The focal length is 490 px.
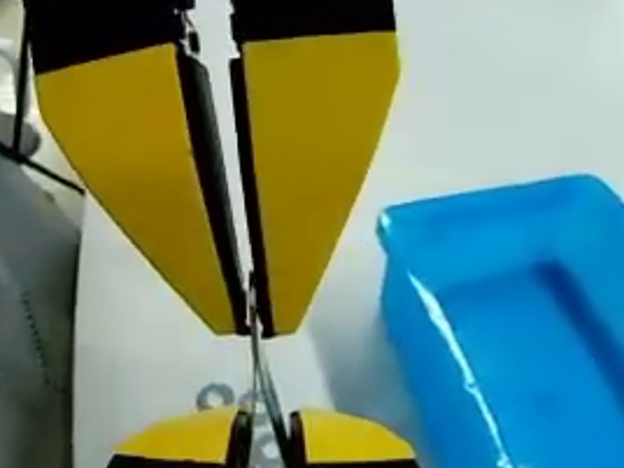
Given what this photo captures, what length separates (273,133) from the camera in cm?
6.1

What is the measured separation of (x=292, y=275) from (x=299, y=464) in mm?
37

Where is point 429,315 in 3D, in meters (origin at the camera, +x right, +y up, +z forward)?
(0.039, -0.027, 0.159)

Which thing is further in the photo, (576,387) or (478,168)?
(478,168)

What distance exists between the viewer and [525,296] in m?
0.224

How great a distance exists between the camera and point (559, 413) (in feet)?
0.585

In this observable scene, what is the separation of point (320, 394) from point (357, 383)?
16mm

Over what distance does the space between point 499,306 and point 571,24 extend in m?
0.525

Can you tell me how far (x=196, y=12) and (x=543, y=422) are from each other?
540 millimetres

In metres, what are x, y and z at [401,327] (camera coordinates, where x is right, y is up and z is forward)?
(0.036, -0.038, 0.194)

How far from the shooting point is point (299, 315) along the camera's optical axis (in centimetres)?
7.4

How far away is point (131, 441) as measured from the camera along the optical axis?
0.083 m

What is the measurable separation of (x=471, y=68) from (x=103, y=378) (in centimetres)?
39.4

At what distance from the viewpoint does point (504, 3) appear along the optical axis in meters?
0.598

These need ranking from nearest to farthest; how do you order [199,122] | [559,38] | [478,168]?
[199,122]
[478,168]
[559,38]

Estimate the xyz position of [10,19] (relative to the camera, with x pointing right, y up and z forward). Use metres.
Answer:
(-2.166, 1.506, 2.812)

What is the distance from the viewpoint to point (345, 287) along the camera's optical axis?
0.233 meters

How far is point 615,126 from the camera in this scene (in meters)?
0.356

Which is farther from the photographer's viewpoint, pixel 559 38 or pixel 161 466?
pixel 559 38

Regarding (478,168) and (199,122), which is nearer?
(199,122)

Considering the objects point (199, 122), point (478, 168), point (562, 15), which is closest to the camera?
point (199, 122)

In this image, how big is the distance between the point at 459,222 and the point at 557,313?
0.073 m

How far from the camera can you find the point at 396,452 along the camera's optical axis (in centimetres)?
8.5
